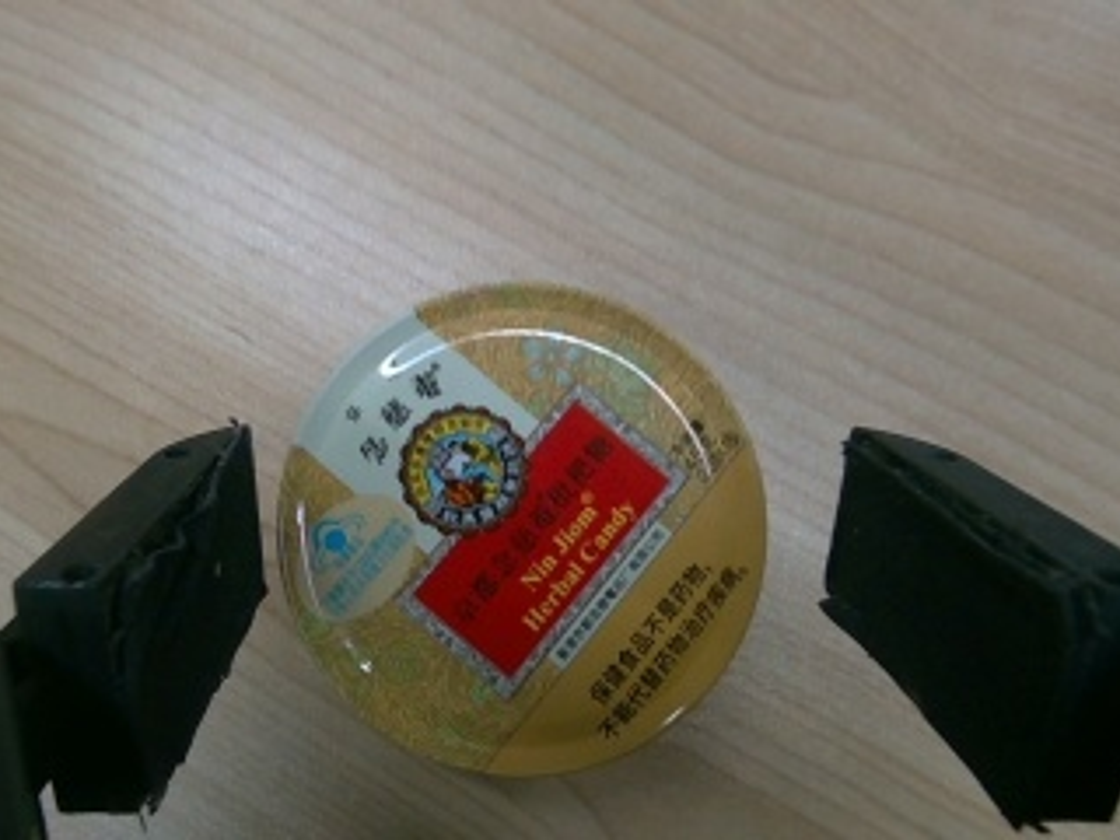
### how wide would u say the round candy tin is
A) 2.6 inches
B) 7.5 inches
C) 4.4 inches
D) 12.5 inches
A

### Work out how far the round candy tin is from the camera's viewpoint.
A) 4.1 inches
B) 2.1 inches
C) 1.5 inches
D) 2.9 inches
A

